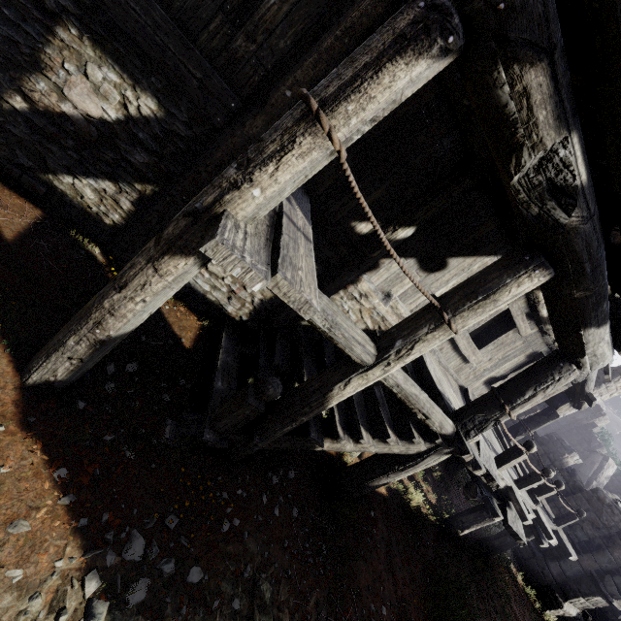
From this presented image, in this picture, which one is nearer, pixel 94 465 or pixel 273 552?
pixel 94 465

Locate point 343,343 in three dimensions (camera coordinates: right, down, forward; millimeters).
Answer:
(345, 335, 3203)

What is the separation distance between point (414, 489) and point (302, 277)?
8.12m

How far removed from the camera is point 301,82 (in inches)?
141

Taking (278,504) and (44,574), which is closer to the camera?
(44,574)

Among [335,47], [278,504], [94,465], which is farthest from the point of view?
[278,504]

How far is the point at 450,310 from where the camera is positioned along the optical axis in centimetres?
317

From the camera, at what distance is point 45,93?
341 centimetres

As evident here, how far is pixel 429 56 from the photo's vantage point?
6.03 ft

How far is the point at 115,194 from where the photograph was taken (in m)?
4.17

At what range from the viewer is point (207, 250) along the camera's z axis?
6.40 feet

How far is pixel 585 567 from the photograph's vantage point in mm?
10469

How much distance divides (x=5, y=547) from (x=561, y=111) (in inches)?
199

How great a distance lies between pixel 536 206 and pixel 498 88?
3.49 ft

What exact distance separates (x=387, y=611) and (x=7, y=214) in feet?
25.9

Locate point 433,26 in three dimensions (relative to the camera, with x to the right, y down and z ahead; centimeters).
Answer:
(70, -161, 176)

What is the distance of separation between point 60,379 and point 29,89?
317 cm

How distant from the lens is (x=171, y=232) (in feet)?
7.68

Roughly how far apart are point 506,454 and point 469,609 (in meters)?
4.18

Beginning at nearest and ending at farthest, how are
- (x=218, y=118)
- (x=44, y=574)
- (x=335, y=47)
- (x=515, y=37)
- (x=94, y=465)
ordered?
1. (x=515, y=37)
2. (x=44, y=574)
3. (x=94, y=465)
4. (x=335, y=47)
5. (x=218, y=118)

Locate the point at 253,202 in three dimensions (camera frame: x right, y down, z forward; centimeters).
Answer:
(-41, -77, 222)

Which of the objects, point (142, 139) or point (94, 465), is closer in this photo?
point (94, 465)

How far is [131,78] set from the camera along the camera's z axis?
3447mm
